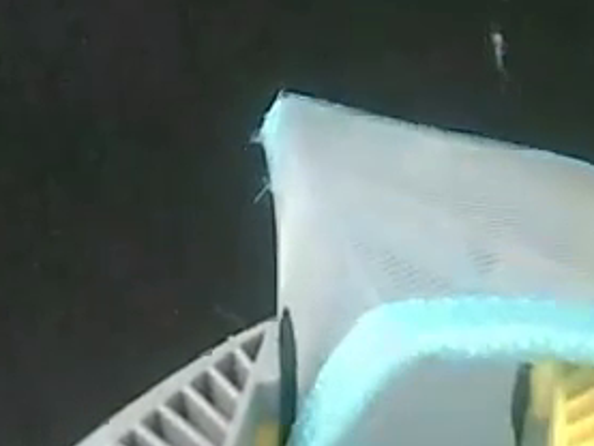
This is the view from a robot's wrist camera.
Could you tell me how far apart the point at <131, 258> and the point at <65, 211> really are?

0.029 m

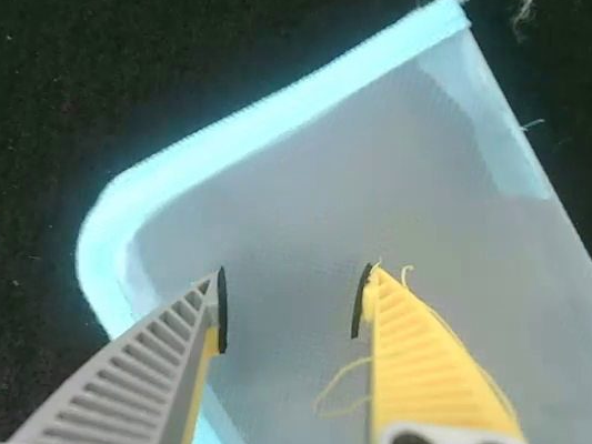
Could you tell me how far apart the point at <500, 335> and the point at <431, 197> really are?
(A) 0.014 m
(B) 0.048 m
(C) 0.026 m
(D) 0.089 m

(B) 0.048 m

